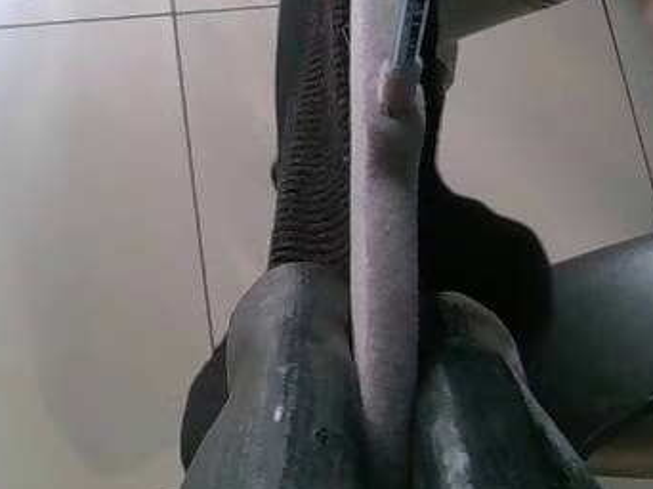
The estimated depth of the spot at pixel [2, 169] from the camera is 83.3 cm.
Of the spot at pixel [554, 434] and the spot at pixel [75, 121], the one farther from the camera is the spot at pixel [75, 121].
The real-world distance between the spot at pixel [554, 434] and the spot at pixel [161, 161] is approximately 82.6 cm.
Measured from the camera, the spot at pixel [610, 85] is 97.5 cm away.
Looking through the camera, the spot at pixel [623, 83] is about 97.8 cm away.
Out of the spot at pixel [358, 457] and the spot at pixel [161, 161], the one further from the camera is the spot at pixel [161, 161].
